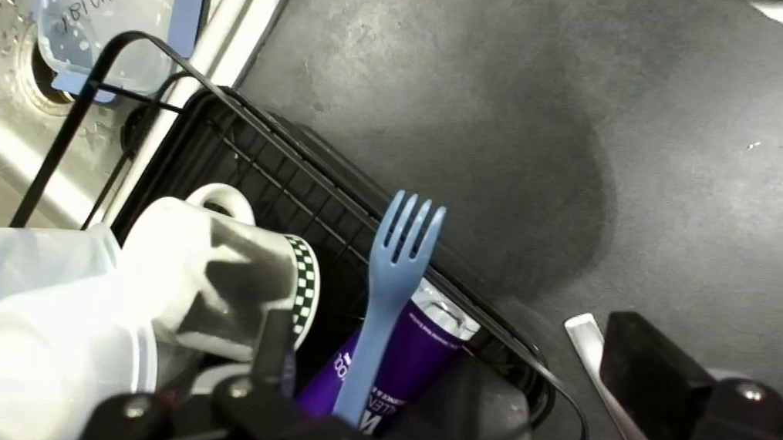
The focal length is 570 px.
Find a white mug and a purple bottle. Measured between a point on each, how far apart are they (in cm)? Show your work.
White mug: at (217, 271), depth ≈ 28.4 cm
Purple bottle: at (433, 331), depth ≈ 29.0 cm
Gap in the image plane ≈ 11.3 cm
Depth gap = 29.0 - 28.4 = 0.6 cm
Straight-line distance = sqrt(gap in the image plane^2 + depth gap^2) = sqrt(11.3^2 + 0.6^2) = 11.3 cm
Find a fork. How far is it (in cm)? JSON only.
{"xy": [398, 260], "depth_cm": 27.2}
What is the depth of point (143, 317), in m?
0.272
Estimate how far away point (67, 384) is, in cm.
26.1
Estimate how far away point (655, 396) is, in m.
0.135
